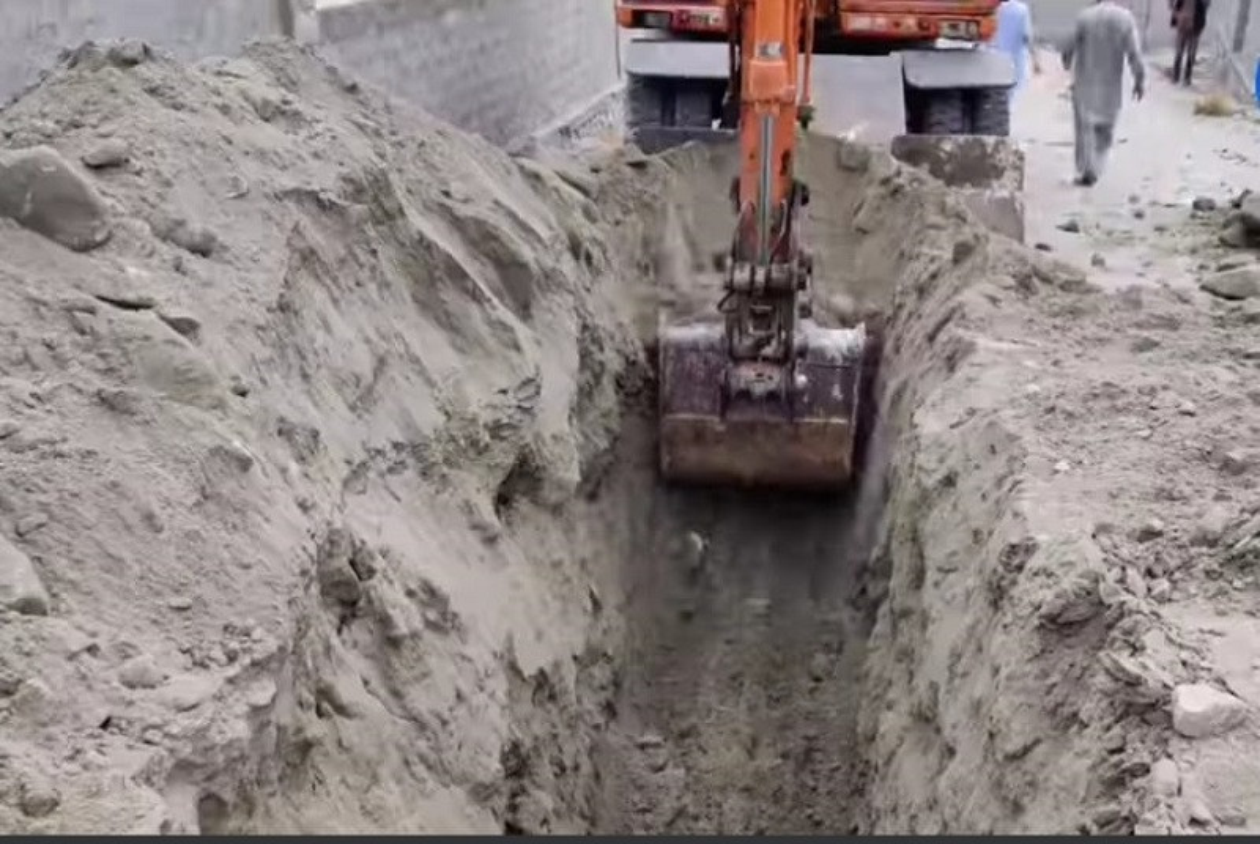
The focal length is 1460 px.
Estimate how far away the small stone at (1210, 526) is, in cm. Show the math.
Edges: (1228, 503), (1196, 543)
True size ~ 14.7 cm
Size in the image = sqrt((1228 - 1196)**2 + (543 - 503)**2) = 51 px
Distance = focal length * true size / size in the image = 1460 * 14.7 / 51 = 420.8 cm
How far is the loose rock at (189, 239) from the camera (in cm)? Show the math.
Edges: (152, 219), (219, 249)
True size ~ 23.8 cm
Size in the image = sqrt((219 - 152)**2 + (249 - 219)**2) = 73 px
Distance = focal length * true size / size in the image = 1460 * 23.8 / 73 = 476.0 cm
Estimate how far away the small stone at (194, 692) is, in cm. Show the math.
Edges: (162, 699), (220, 682)
True size ~ 12.9 cm
Size in the image = sqrt((220 - 162)**2 + (699 - 682)**2) = 60 px
Distance = focal length * true size / size in the image = 1460 * 12.9 / 60 = 313.9 cm
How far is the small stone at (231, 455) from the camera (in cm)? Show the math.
Edges: (212, 445), (253, 466)
True size ~ 12.1 cm
Size in the image = sqrt((253 - 212)**2 + (466 - 445)**2) = 46 px
Distance = focal length * true size / size in the image = 1460 * 12.1 / 46 = 384.0 cm
